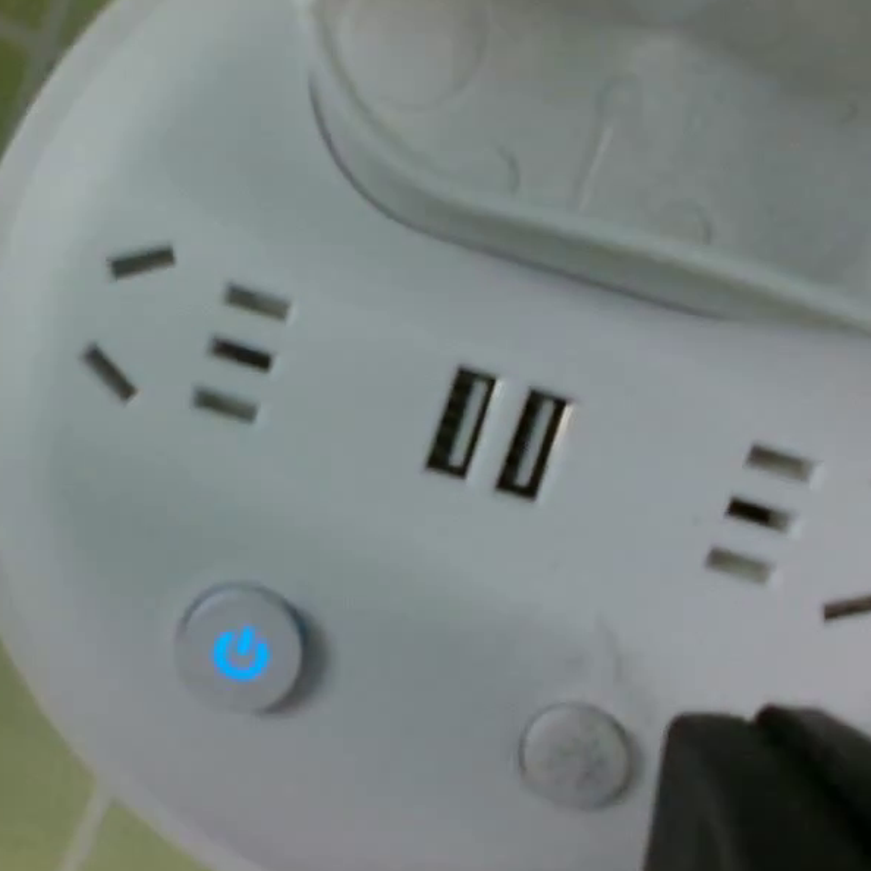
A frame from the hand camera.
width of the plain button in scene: 1.4 cm.
